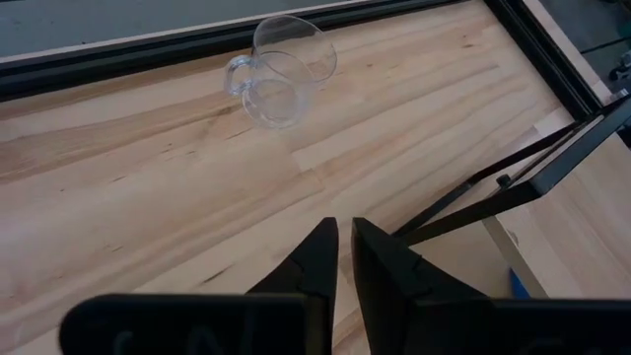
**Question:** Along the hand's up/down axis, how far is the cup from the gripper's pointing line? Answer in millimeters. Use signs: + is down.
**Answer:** -57

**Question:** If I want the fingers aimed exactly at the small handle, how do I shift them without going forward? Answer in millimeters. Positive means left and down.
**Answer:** 70, -59

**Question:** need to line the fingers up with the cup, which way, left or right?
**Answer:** left

